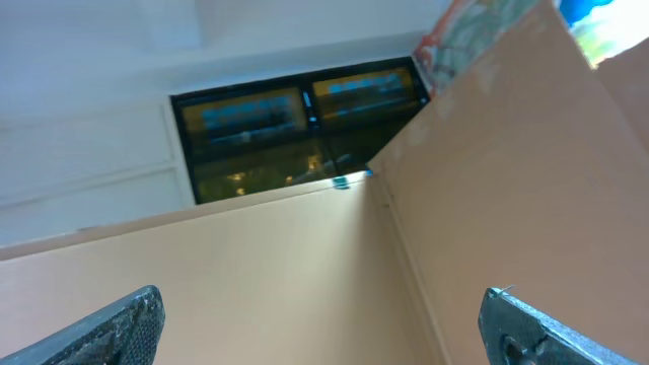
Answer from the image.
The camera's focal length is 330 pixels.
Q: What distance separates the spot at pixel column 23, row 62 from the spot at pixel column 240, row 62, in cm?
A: 137.7 cm
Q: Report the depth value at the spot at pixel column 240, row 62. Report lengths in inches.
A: 103.5 in
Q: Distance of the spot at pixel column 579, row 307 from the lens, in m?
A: 0.555 m
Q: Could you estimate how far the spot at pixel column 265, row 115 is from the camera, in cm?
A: 282.9 cm
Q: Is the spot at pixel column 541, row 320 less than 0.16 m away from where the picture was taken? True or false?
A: true
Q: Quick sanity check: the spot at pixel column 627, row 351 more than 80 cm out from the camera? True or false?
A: false
